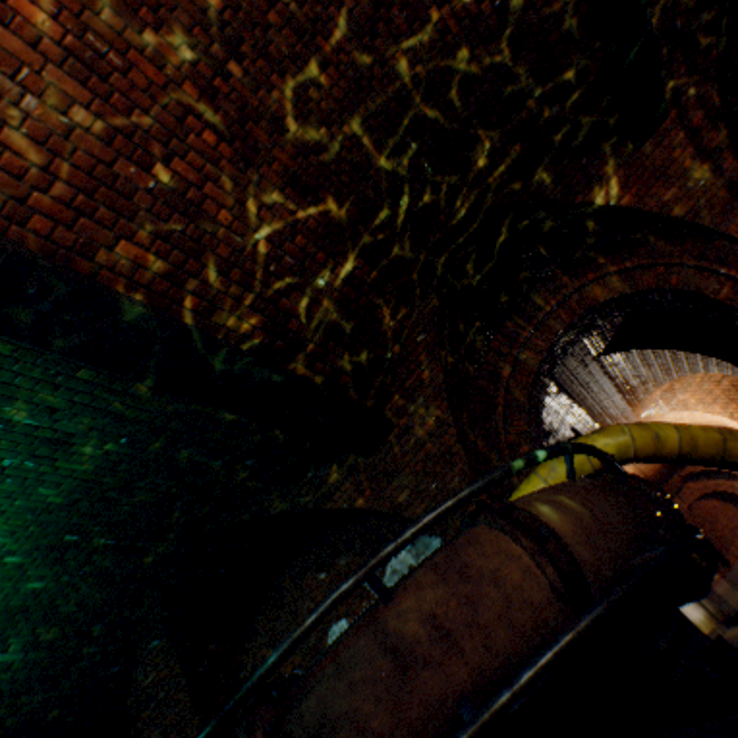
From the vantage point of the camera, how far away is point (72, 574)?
266 inches

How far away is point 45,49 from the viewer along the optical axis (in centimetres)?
367

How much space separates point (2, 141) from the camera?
375 cm

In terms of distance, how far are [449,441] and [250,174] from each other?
424cm

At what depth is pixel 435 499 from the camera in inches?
309

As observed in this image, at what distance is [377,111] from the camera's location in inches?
208

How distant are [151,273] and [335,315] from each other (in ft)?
6.63

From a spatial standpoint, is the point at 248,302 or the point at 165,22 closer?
the point at 165,22

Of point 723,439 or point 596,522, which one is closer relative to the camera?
point 596,522

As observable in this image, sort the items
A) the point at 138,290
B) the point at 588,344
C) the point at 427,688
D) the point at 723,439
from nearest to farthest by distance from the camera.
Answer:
the point at 427,688 < the point at 138,290 < the point at 723,439 < the point at 588,344

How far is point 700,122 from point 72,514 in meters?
8.12

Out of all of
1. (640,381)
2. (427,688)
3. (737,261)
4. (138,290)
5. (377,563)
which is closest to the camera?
(427,688)

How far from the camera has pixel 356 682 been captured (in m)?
3.73

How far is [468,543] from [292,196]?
316 cm

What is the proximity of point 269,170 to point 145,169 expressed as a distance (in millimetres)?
997

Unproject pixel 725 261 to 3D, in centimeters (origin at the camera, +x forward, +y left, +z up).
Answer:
(707, -437, 131)

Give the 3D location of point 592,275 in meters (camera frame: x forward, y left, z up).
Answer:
(7.95, -3.02, 1.26)

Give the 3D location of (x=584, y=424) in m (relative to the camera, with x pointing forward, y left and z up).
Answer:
(12.73, -4.61, -1.15)

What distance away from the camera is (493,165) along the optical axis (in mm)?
6457

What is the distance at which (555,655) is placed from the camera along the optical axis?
342cm

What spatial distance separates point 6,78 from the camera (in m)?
3.63

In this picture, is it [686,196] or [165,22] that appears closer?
[165,22]

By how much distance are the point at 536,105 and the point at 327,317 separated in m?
3.05
